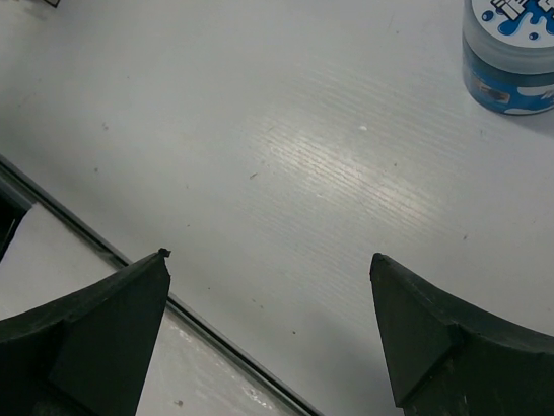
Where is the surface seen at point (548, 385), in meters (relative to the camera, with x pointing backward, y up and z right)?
(-0.049, -0.022, 0.034)

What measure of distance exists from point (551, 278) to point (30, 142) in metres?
0.454

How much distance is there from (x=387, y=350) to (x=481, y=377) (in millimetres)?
64

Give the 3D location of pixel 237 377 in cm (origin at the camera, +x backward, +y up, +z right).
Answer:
(-26.5, -11.4, -2.6)

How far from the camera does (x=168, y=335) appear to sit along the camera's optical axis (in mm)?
293

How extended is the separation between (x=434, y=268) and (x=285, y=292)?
0.313 ft

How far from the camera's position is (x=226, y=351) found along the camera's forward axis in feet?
0.905

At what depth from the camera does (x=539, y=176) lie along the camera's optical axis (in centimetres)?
21.3

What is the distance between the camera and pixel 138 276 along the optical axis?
120mm

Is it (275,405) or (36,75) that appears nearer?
(275,405)

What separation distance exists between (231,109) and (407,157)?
13.8 centimetres

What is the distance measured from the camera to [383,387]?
230 mm

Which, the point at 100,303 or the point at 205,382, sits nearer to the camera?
the point at 100,303

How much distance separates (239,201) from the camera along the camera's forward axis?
0.290 m

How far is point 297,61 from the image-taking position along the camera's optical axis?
28.9 cm

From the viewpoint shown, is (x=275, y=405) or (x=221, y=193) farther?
(x=221, y=193)

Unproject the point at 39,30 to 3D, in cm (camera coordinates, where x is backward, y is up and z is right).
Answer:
(-42.9, 19.0, -25.5)

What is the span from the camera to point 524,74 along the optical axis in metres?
0.178

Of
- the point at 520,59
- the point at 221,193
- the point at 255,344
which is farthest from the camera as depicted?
the point at 221,193

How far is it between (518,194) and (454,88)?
0.242 feet

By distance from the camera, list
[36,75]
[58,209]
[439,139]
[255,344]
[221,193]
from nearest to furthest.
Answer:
[439,139], [255,344], [221,193], [58,209], [36,75]

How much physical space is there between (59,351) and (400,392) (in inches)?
3.46

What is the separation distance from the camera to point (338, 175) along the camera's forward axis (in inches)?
10.31
